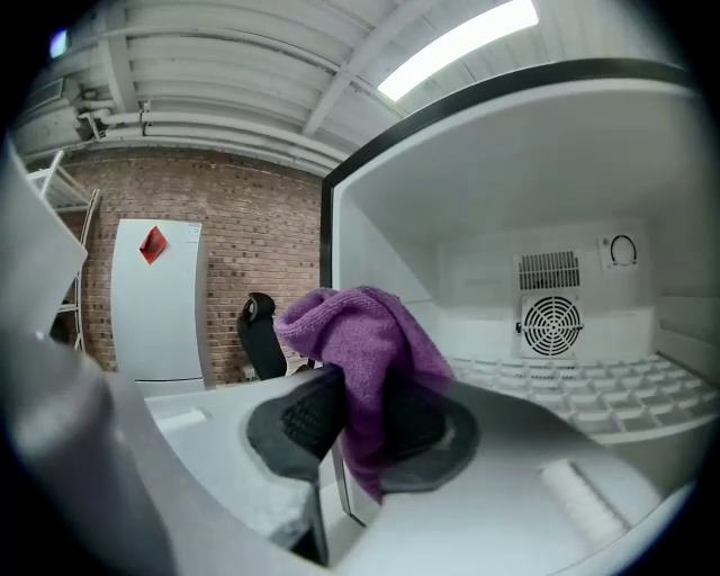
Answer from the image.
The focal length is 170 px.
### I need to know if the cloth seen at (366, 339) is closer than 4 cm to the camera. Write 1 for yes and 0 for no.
0

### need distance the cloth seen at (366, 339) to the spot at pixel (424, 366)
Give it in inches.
Roughly 1.4 in.

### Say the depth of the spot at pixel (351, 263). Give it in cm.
Roughly 14.4 cm.

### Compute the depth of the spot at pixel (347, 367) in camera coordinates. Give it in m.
Roughly 0.087 m.

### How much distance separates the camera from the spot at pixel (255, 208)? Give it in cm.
Roughly 129.8 cm.

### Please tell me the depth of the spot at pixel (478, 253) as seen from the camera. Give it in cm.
Roughly 23.0 cm.

